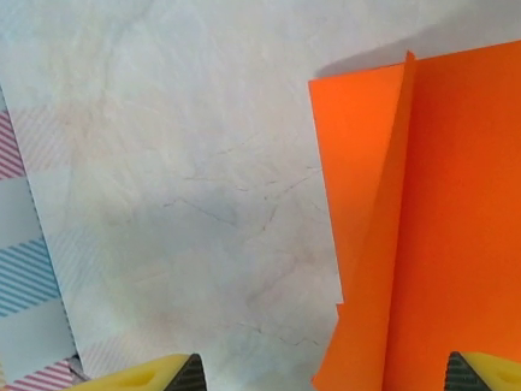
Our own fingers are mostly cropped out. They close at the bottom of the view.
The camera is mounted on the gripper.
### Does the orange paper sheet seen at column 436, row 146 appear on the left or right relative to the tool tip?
Right

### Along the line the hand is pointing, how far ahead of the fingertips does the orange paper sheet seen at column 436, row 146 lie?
3.7 inches

